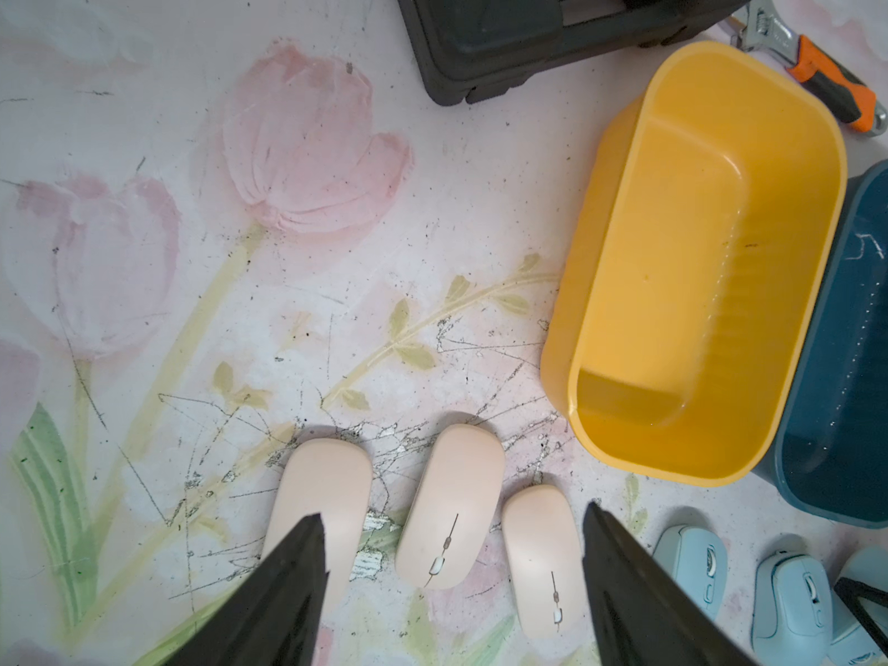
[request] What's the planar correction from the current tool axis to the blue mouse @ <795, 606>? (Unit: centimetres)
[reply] To line the gripper up with the blue mouse @ <795, 606> in its own frame, it should move 29.5 cm to the right and 26.4 cm down.
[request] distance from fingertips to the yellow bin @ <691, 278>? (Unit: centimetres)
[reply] Around 29.0 cm, I'd say.
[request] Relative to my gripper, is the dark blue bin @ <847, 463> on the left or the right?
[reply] Right, as far as I can tell.
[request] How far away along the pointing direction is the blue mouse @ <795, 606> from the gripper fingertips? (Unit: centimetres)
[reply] 12.3 cm ahead.
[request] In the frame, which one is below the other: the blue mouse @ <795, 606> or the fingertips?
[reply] The blue mouse @ <795, 606> appears below the fingertips in the frame.
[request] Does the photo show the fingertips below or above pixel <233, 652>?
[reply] The fingertips appear above pixel <233, 652> in the photo.
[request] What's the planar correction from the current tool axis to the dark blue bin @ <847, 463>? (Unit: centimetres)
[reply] The gripper should go 34.2 cm to the right and 16.1 cm down.
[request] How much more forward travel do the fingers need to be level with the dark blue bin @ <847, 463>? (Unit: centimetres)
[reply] 17.7 cm.
